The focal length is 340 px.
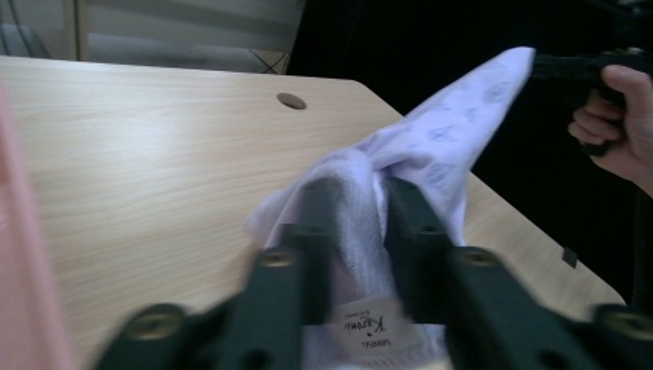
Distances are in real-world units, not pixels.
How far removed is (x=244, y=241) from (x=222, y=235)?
0.019 metres

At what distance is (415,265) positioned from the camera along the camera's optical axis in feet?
0.253

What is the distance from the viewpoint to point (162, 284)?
23.7 cm

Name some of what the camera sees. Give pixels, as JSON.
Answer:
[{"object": "towel", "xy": [438, 147]}]

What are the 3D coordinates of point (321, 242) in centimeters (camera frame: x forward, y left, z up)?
(7.7, 0.1, -1.3)

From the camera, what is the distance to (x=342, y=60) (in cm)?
144.3

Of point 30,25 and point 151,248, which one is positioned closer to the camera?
point 151,248

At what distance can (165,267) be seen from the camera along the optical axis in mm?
246

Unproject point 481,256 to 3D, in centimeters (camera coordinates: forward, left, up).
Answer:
(7.1, -3.3, -1.5)

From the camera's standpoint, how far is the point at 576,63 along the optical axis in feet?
1.108

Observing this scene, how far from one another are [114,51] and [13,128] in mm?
1651

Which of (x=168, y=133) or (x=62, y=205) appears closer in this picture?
(x=62, y=205)

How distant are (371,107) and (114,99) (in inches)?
17.00

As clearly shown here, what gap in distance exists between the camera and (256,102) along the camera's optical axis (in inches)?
19.04

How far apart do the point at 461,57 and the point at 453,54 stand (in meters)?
0.032

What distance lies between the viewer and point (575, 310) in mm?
405

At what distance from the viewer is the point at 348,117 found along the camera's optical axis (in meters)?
0.570

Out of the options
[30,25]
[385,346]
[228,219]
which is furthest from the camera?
[30,25]
